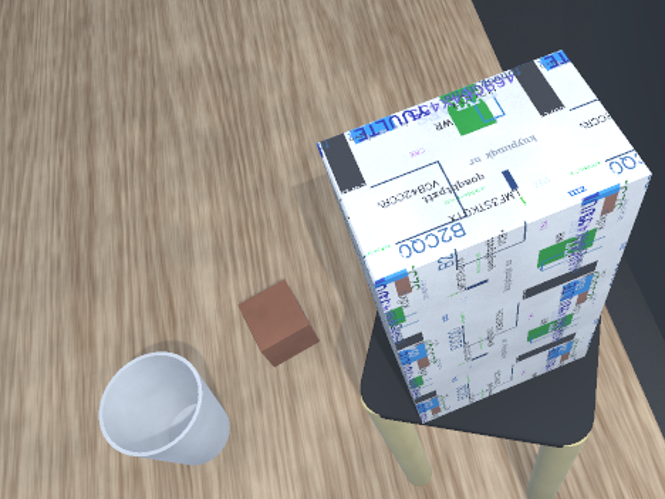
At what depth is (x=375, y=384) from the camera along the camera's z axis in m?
0.365

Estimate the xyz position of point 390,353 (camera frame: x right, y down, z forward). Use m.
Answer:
(0.033, 0.059, 0.373)

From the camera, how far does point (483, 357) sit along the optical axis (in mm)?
294

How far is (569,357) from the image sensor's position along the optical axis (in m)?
0.339

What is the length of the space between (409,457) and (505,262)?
0.893 feet

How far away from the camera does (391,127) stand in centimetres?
23.3

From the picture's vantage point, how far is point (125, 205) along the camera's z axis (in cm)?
77.0

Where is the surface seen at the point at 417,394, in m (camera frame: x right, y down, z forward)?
(0.040, 0.068, 0.306)

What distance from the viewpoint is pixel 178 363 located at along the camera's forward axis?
1.833 feet

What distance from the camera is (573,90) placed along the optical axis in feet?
0.737

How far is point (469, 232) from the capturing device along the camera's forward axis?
8.11 inches

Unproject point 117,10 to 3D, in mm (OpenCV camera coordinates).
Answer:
(-289, -323, 942)

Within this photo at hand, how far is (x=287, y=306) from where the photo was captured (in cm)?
61.4
